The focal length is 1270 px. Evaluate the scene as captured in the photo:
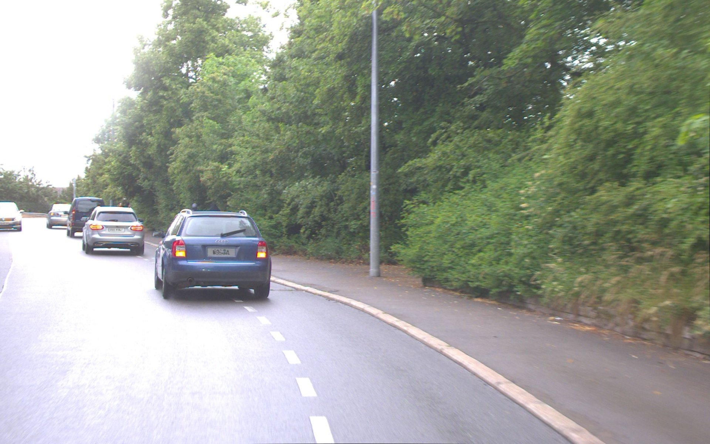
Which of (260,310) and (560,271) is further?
(260,310)

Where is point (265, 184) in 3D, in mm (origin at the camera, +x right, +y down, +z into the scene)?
(-2809, -1075, 40870)

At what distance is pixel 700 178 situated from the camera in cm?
1328

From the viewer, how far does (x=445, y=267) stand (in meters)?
21.7

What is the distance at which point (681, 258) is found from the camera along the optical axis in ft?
39.4

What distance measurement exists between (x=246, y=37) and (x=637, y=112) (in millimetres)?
37971

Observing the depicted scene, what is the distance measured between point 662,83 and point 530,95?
11.1 meters

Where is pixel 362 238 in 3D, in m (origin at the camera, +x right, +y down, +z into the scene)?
(0.27, 0.59, 35.54)

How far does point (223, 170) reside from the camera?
4135cm

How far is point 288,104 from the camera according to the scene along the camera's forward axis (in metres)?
38.9

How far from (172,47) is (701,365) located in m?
43.4

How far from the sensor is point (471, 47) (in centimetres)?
3015

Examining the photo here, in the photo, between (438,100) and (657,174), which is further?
(438,100)

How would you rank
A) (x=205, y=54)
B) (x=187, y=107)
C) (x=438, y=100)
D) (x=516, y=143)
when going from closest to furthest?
(x=516, y=143)
(x=438, y=100)
(x=187, y=107)
(x=205, y=54)

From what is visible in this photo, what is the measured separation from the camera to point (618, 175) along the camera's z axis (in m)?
14.3

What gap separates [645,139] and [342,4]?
19196 millimetres

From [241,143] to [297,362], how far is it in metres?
31.0

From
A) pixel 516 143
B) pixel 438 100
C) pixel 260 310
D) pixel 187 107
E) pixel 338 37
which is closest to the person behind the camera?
pixel 260 310

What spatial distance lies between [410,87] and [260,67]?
2036 centimetres

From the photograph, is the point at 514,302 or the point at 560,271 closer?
the point at 560,271

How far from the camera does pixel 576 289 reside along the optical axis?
15.5m

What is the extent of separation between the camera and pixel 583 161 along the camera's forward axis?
46.9 feet

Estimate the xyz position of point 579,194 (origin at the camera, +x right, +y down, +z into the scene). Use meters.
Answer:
(2.99, -0.30, 16.72)
